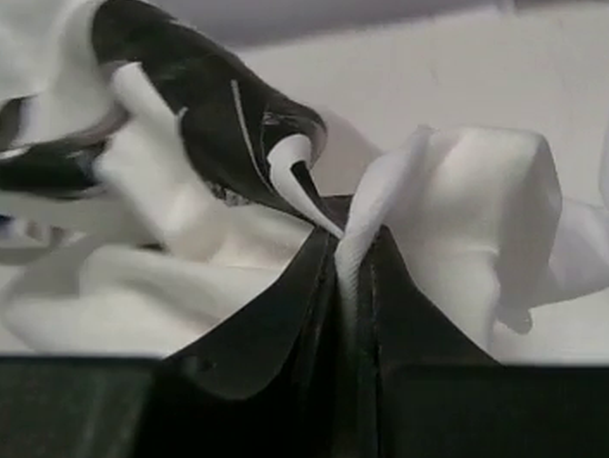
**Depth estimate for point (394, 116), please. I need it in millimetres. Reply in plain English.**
Measured from the camera, point (394, 116) is 654 millimetres away.

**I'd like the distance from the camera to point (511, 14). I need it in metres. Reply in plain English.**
Looking through the camera, point (511, 14) is about 0.655 metres away.

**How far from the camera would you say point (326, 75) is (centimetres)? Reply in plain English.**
Point (326, 75) appears at a camera distance of 72.0 centimetres.

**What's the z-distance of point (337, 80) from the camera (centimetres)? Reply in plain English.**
The z-distance from the camera to point (337, 80) is 71.0 centimetres.

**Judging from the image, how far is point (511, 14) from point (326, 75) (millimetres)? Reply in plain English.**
Point (326, 75) lies at a distance from point (511, 14) of about 204 millimetres.

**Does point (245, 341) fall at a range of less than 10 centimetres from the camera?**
yes

